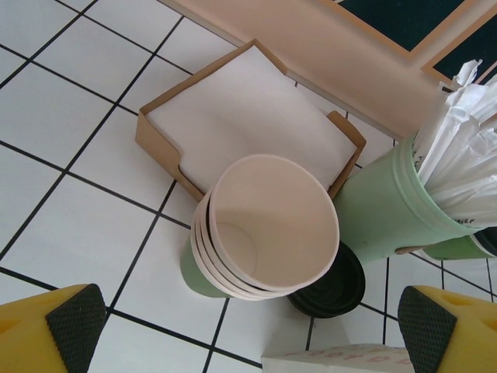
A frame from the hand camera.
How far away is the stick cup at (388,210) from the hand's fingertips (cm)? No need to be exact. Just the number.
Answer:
24
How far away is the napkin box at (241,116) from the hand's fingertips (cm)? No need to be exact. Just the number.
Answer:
29
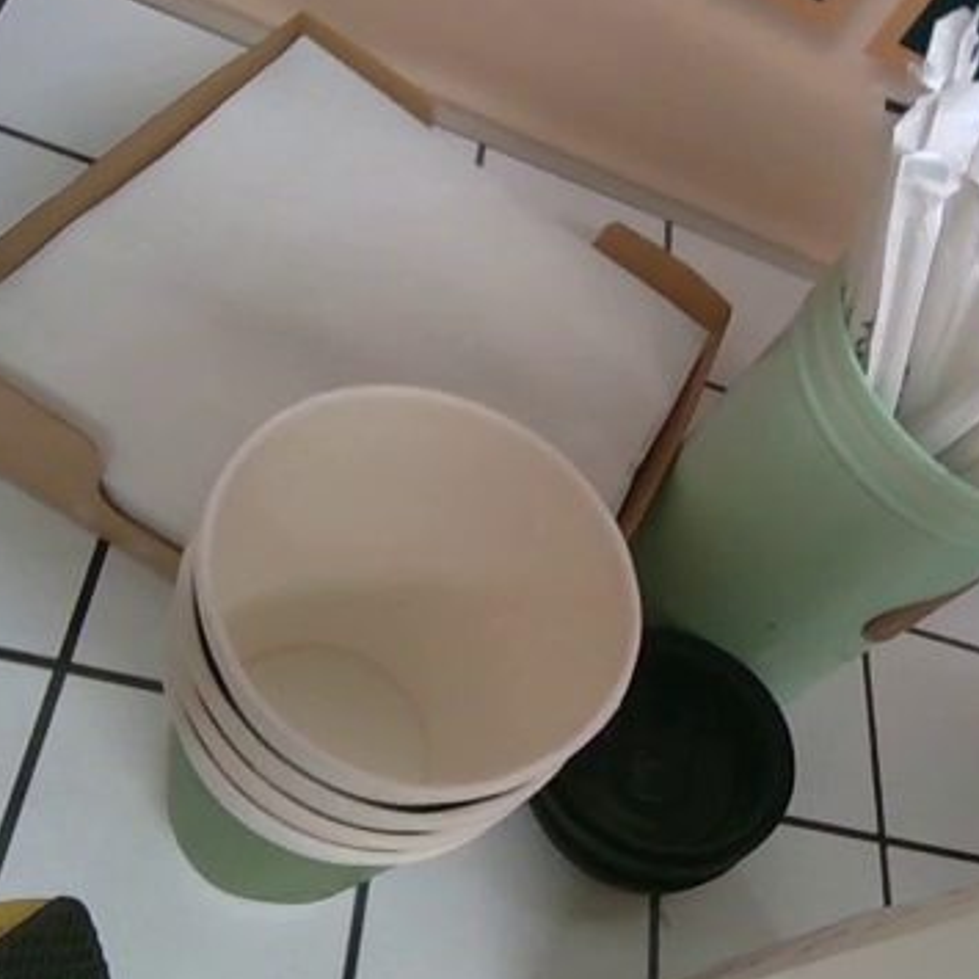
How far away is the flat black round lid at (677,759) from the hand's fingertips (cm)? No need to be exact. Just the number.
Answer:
29
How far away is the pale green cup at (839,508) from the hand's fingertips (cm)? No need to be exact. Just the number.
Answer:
24
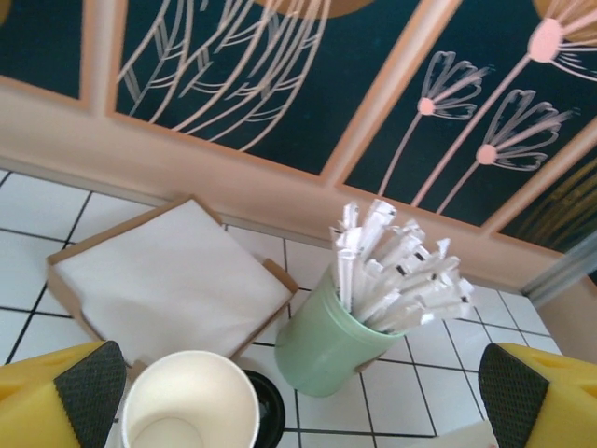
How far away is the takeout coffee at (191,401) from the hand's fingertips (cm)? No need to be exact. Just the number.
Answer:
25
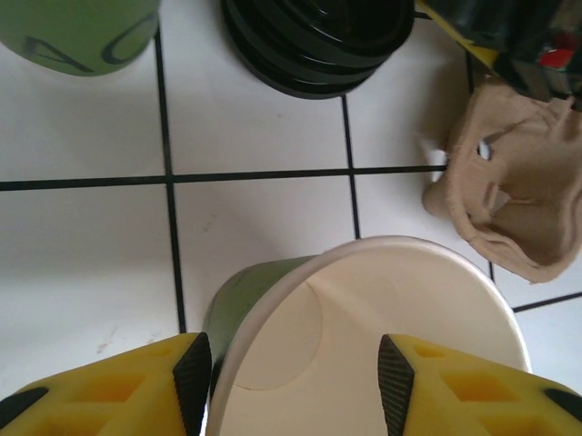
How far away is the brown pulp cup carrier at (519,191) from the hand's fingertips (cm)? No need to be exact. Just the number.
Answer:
21
